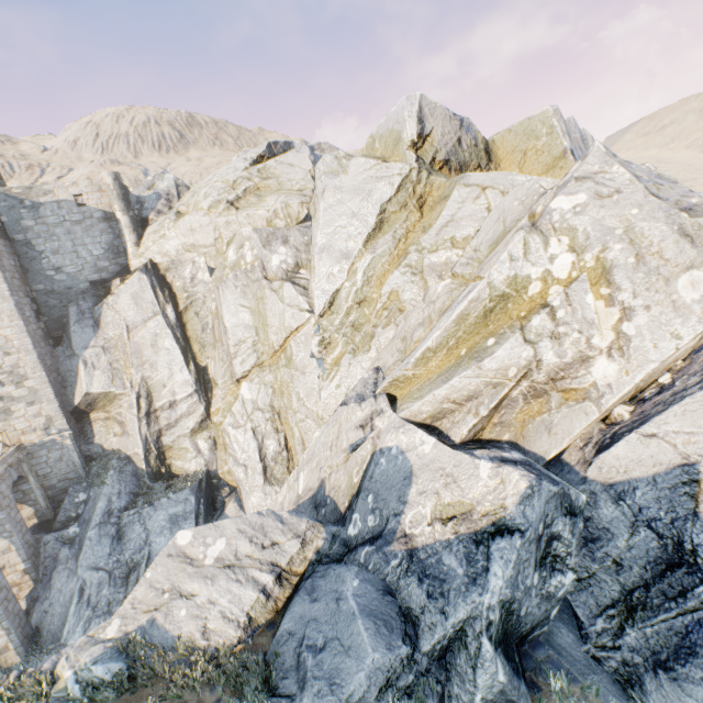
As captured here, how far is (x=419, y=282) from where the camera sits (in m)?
13.4

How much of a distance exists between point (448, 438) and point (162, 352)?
18757mm

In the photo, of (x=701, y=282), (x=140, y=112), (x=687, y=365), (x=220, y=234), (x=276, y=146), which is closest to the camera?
(x=701, y=282)

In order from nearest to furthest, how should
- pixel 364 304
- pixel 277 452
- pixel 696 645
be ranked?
1. pixel 696 645
2. pixel 364 304
3. pixel 277 452

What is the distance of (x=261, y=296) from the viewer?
17234mm

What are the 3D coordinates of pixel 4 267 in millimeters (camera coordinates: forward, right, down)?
(19203, -18933, -4591)

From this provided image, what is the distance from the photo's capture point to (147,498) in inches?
742

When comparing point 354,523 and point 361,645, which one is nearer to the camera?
point 361,645

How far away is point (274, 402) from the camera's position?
53.2 feet

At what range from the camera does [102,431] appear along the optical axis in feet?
70.8

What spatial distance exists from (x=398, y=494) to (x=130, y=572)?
58.1ft

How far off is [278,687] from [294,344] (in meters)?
11.6

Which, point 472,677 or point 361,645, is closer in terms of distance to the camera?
point 472,677

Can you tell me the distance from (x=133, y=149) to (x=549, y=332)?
91.5 m

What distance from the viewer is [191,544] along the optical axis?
7863 mm

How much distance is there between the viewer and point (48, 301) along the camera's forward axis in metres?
22.1

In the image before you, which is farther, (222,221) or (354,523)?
(222,221)

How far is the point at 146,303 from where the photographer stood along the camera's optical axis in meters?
21.4

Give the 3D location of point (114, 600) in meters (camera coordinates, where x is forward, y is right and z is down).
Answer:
(16.83, -11.33, 11.91)

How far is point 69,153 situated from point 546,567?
100 metres

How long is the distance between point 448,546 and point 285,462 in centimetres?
1098

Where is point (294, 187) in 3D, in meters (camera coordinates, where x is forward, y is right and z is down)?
(20.95, -3.37, -9.79)

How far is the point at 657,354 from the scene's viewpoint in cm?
564
